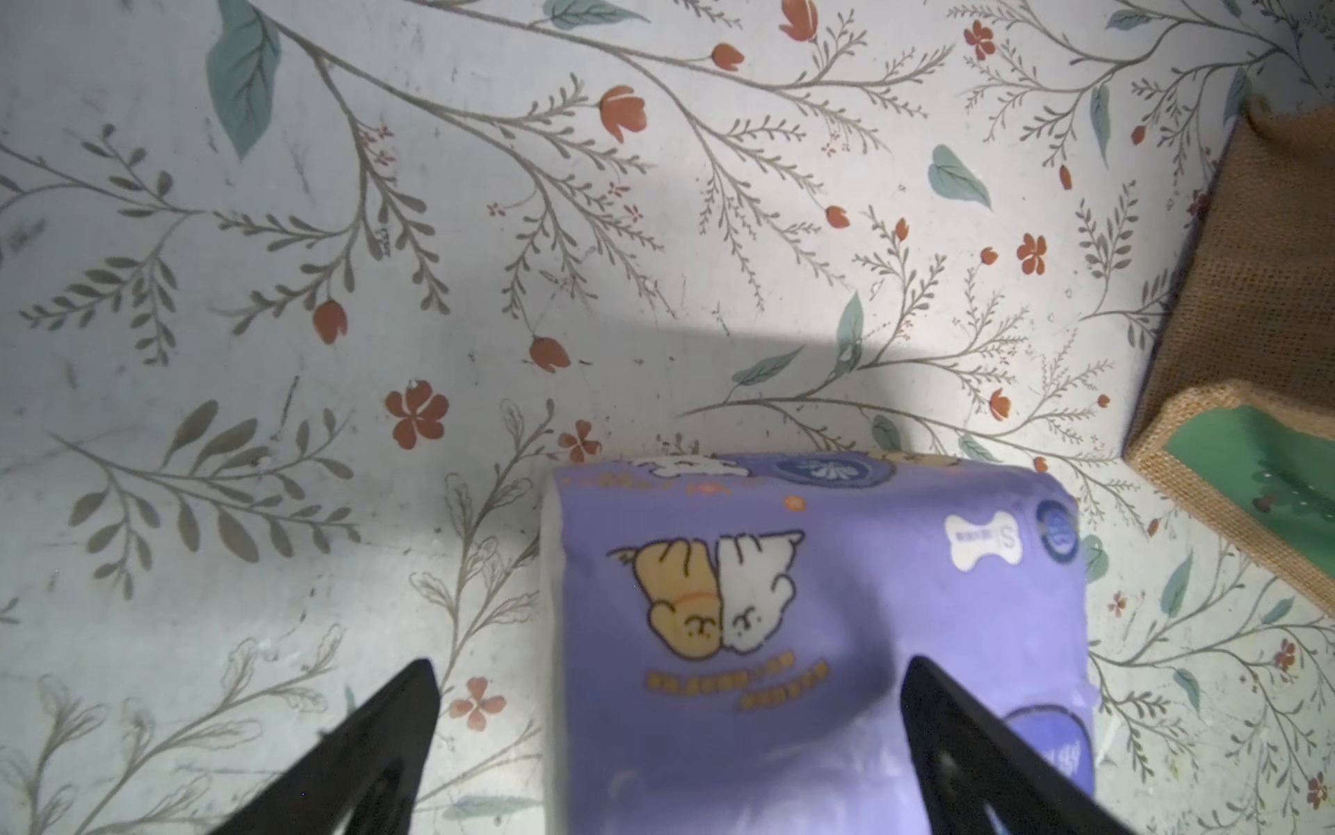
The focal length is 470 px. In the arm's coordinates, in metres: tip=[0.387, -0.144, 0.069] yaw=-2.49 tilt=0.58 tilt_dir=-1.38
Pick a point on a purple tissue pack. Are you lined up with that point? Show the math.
Purple tissue pack: at (753, 584)
Where the gripper would land: (668, 681)
Error right in the picture: about 0.016 m
Error up in the picture: about 0.019 m
Picture right, in the arm's axes = (cos(yaw), sin(yaw)) = (cos(-2.49), sin(-2.49)) = (-0.795, -0.606)
Picture up, in the arm's axes = (-sin(yaw), cos(yaw)) = (0.606, -0.795)
Move = error right * picture right + error up * picture up = 0.016 * (-0.795, -0.606) + 0.019 * (0.606, -0.795) = (-0.001, -0.025) m
Goal = tip + move = (0.387, -0.144) + (-0.001, -0.025) = (0.386, -0.169) m
Distance to move = sqrt((-0.001)^2 + (-0.025)^2) = 0.025 m
Lined up (within 0.02 m)? 0.025 >= 0.02, so no
